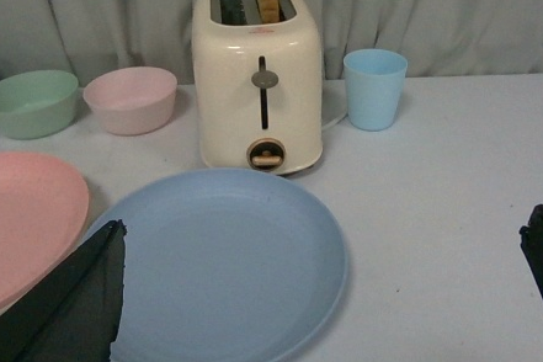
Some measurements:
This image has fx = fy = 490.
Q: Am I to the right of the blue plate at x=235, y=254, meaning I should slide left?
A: Yes
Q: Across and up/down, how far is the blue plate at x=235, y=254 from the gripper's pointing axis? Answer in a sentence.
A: Go 35 mm left and 259 mm down.
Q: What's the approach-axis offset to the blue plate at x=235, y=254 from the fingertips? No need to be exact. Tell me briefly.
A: Roughly 240 mm ahead of the tips.
